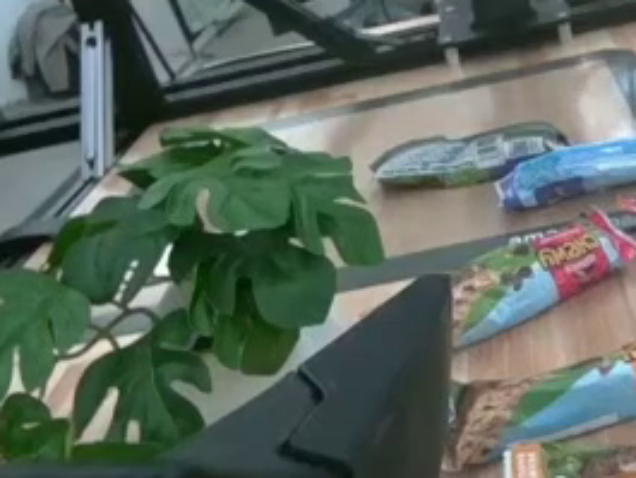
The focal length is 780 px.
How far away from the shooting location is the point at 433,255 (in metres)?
0.437

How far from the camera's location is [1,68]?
13.922 feet

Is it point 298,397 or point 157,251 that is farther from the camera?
point 157,251

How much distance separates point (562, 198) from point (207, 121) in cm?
41.9

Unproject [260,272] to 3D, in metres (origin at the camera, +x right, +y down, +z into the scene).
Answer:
(-0.017, 0.010, 0.263)

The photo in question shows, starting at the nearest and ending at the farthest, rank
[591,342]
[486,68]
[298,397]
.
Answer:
[298,397], [591,342], [486,68]

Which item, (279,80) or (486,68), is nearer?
(486,68)

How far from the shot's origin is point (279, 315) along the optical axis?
0.858 ft

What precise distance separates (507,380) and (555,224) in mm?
145

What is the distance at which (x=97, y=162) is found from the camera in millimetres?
724

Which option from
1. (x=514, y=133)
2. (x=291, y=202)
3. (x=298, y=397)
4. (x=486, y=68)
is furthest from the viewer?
(x=486, y=68)

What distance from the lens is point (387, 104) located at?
2.170ft

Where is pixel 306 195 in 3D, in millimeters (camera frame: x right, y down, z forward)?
(-3, -15, 267)

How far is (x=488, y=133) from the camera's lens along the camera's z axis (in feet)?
1.722

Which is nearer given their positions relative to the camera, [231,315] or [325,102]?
[231,315]

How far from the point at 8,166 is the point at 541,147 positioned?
0.596m

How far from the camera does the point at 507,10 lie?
0.687 metres

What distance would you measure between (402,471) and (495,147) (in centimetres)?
44.0

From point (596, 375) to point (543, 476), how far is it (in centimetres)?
4.4

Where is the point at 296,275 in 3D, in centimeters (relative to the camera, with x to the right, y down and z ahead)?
(-0.6, 1.1, 26.4)

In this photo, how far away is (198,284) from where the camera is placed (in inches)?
10.44

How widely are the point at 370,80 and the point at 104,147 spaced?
0.784 feet

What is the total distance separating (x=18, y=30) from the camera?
13.793 ft
